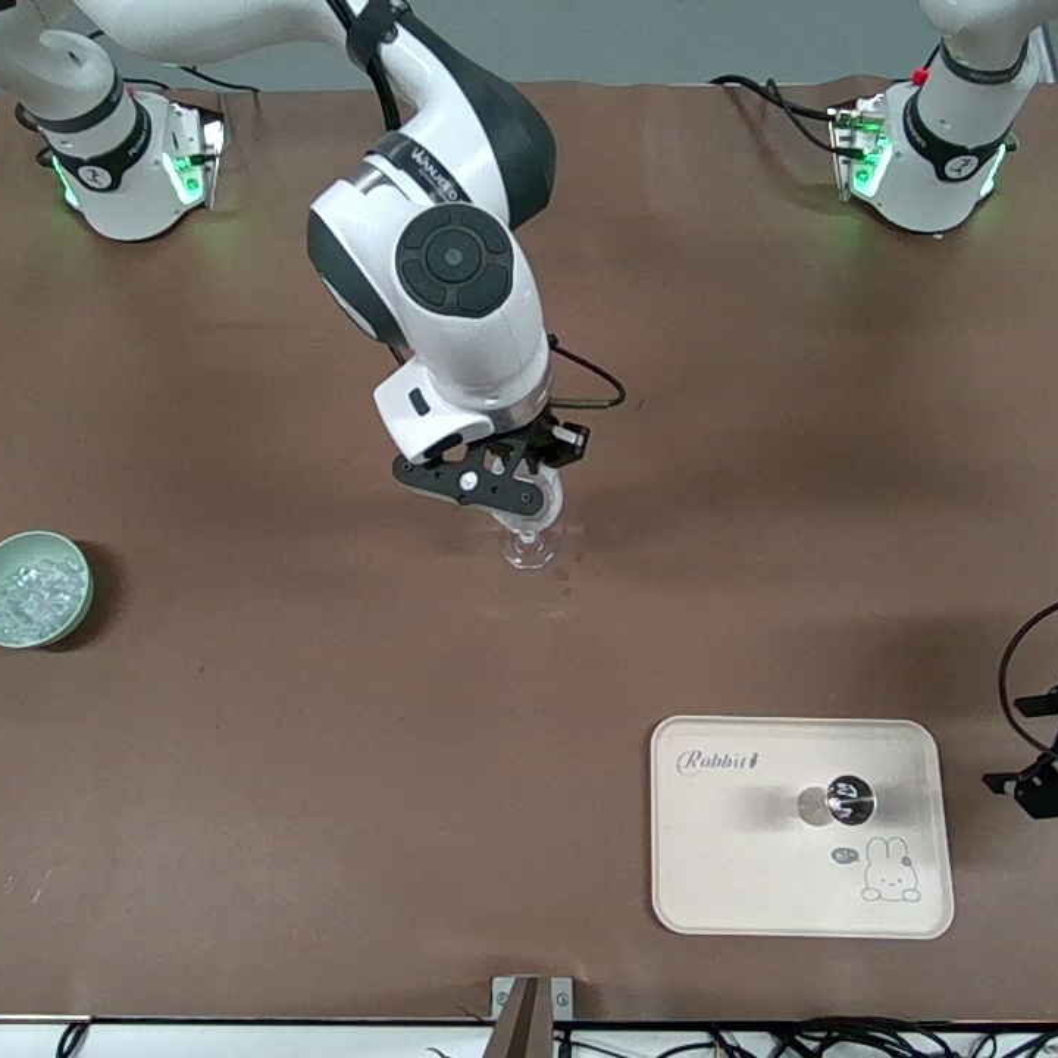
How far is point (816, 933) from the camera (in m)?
0.976
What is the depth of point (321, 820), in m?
1.035
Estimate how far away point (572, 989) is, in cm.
95.8
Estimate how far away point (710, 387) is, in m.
1.204
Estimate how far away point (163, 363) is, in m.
1.238
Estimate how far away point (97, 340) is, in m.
1.249
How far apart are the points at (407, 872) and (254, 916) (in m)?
0.161
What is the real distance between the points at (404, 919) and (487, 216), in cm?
73.3
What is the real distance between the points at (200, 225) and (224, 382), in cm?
24.2
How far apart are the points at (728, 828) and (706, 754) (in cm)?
7.8
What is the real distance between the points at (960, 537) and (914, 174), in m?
0.462
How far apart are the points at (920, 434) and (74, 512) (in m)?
1.028
